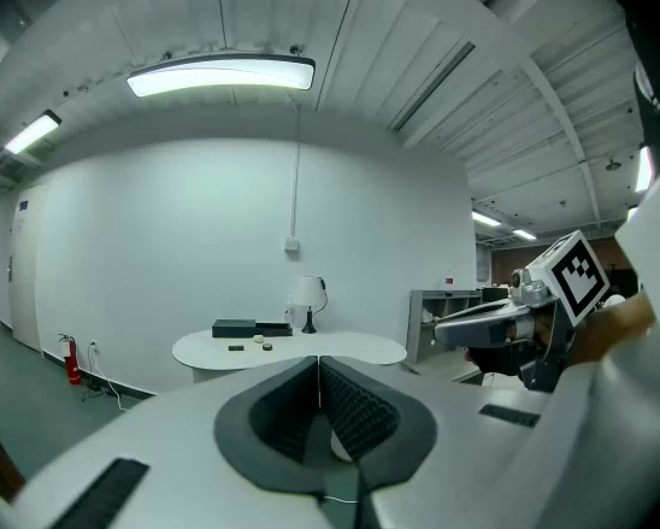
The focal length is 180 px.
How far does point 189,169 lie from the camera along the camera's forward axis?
105.3cm

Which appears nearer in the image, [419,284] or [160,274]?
[160,274]

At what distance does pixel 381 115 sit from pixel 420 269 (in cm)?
145.1

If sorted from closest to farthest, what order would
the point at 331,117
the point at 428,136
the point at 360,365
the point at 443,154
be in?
the point at 360,365
the point at 331,117
the point at 428,136
the point at 443,154

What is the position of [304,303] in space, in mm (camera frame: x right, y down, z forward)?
(-153, 231, 1060)

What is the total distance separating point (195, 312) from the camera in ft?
3.400

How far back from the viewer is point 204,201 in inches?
42.63

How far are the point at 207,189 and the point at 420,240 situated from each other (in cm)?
176.7

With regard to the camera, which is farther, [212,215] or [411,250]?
[411,250]

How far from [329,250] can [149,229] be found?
1356 mm

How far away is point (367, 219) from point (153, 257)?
5.379 feet

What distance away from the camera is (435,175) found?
1.655 meters

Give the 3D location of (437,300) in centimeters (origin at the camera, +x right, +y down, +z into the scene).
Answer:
(93.6, 30.7, 145.0)

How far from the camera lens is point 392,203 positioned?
1.475 metres

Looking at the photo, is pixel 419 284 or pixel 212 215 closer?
pixel 212 215

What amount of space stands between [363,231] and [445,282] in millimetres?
968

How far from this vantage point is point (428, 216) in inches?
62.30

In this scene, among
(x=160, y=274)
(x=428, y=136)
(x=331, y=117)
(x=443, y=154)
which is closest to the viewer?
(x=160, y=274)

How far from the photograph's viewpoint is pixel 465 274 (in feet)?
5.574

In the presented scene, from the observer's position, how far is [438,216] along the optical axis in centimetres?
162.5

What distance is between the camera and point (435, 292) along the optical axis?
1.423 metres

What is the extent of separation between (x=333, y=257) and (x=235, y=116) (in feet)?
4.700

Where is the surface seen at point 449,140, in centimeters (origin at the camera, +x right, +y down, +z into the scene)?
(130.0, -132.7, 156.7)
